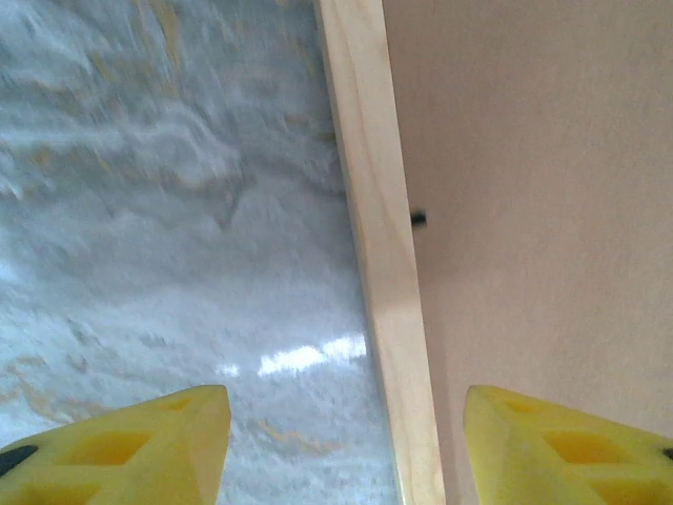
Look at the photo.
Query: Which is the more distant of the spot at (504, 234) and the spot at (133, 127)?
Result: The spot at (504, 234)
Query: From the camera, how far is the spot at (157, 376)?
Result: About 13.1 centimetres
Query: What's the distance to the spot at (120, 271) from the camera position?
Result: About 12.1 centimetres
Query: how far away is the spot at (416, 144) from the camera in this shot
Result: About 12.2 centimetres
Query: what depth is the spot at (349, 331) at
Result: About 13.7 centimetres
Query: Judge whether the spot at (611, 141) lies more than 20 centimetres away from the camera. Reply YES or NO.
Result: NO
Query: What is the true 3D distance from the spot at (611, 141) to the spot at (120, 271)?
Result: About 15.8 centimetres
